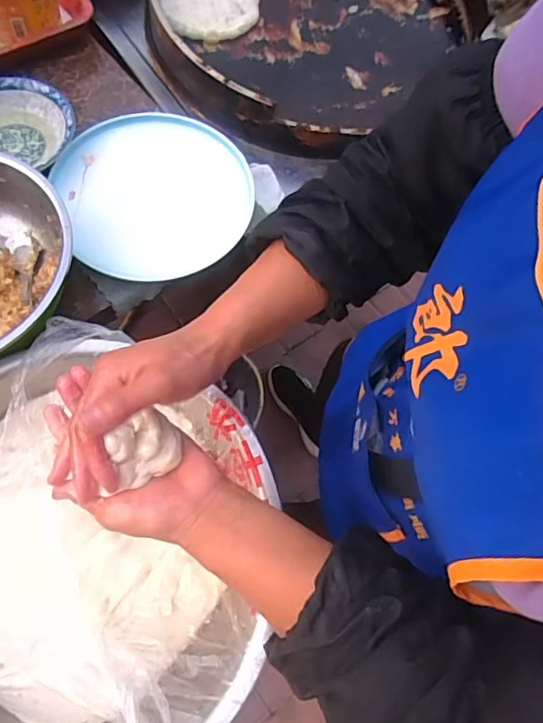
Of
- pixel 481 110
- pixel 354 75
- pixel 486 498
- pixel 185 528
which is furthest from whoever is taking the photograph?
pixel 354 75

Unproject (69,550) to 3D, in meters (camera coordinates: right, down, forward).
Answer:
(-0.206, 0.181, 0.504)

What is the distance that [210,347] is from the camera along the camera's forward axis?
1.120ft

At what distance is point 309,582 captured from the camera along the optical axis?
33.0 centimetres

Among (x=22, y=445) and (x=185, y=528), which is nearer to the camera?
(x=185, y=528)

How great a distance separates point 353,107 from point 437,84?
49.2 cm

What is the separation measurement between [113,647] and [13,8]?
0.792 meters

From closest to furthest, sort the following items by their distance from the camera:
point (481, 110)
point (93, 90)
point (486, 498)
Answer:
point (486, 498) < point (481, 110) < point (93, 90)

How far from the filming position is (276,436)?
51.94 inches

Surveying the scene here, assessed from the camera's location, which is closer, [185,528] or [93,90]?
[185,528]

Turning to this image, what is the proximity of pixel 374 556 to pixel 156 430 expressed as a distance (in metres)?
0.162

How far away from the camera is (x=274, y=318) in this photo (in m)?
0.371

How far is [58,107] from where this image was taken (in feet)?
2.014

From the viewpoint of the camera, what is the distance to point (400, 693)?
0.981 ft

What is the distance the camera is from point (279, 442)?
1.314 meters

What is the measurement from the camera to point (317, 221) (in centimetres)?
37.1

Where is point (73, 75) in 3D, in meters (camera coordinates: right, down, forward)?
(-0.306, -0.445, 0.700)

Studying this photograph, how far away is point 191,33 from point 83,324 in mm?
535

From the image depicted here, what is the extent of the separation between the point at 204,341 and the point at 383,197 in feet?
0.544

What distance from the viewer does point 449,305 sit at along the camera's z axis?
0.299 meters

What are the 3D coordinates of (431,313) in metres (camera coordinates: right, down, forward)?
(0.094, -0.034, 0.324)

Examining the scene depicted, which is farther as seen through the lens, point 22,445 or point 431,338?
point 22,445

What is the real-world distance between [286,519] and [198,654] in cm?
19.0
